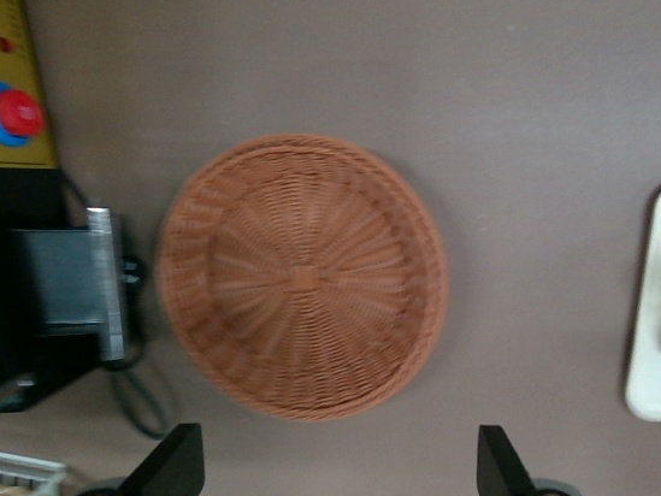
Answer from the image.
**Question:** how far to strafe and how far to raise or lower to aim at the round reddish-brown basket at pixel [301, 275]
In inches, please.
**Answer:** left by 2.7 inches; up by 0.0 inches

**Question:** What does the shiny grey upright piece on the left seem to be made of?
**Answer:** Metal

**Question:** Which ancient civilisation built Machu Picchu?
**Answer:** The Inca

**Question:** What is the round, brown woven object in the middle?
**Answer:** A basket

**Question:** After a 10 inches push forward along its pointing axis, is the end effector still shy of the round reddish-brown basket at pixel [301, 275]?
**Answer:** yes

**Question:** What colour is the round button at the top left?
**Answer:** The button is red.

